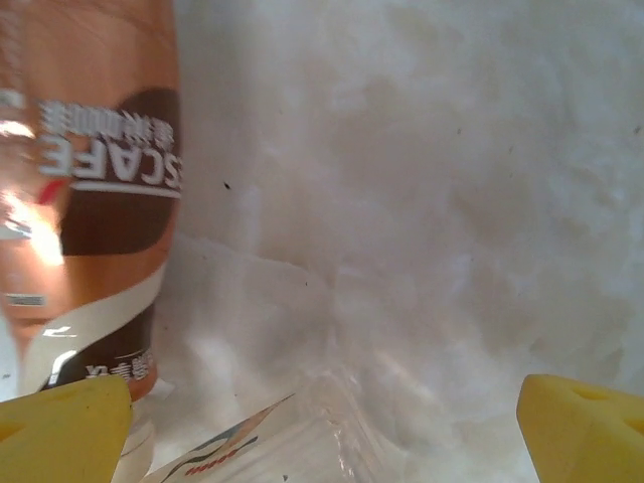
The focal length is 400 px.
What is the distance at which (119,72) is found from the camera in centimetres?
9.6

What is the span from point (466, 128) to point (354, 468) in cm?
14.2

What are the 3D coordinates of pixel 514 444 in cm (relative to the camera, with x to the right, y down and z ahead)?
(7.7, 7.9, 15.6)

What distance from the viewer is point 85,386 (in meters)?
0.08

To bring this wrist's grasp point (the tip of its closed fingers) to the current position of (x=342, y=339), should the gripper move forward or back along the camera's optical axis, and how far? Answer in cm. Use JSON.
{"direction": "forward", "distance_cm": 5.9}

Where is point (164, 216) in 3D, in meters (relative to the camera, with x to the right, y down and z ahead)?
(-0.044, -0.008, 0.109)

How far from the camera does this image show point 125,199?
0.10 m

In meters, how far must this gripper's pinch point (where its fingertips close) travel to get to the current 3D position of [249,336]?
0.06

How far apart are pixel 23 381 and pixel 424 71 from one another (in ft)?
0.57

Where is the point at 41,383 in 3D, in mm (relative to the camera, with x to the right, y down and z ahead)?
(-74, 36, 103)

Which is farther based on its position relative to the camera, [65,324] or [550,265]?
[550,265]

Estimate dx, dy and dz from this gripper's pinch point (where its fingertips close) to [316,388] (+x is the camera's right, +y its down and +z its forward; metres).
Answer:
(-0.003, 0.019, 0.057)

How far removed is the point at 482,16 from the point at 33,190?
0.18 metres

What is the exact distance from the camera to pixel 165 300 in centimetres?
14.6

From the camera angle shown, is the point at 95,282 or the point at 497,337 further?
the point at 497,337

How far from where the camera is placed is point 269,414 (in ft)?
0.48

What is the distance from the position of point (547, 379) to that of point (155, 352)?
126 millimetres

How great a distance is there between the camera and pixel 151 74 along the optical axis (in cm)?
10.2

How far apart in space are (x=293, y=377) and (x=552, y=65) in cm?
16.9

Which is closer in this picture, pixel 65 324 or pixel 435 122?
pixel 65 324

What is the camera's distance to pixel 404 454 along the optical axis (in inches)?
5.96

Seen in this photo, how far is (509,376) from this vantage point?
15.8cm

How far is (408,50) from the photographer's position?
6.39 inches

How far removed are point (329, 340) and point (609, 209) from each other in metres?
0.13

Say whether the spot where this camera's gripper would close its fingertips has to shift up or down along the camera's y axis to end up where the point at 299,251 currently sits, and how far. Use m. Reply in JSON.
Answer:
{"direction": "up", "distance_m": 0.033}
